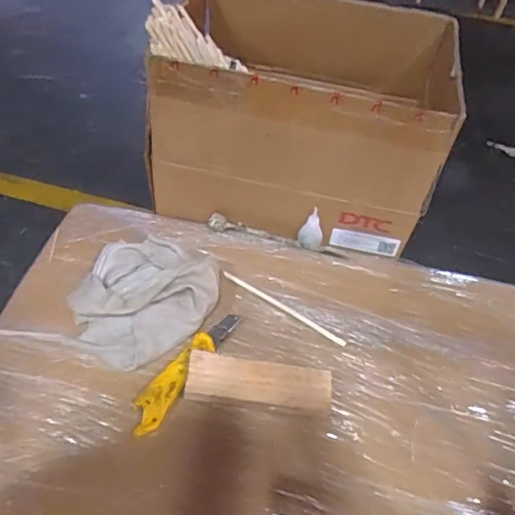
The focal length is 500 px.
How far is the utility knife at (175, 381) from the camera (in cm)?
59.7
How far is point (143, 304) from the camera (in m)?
0.62
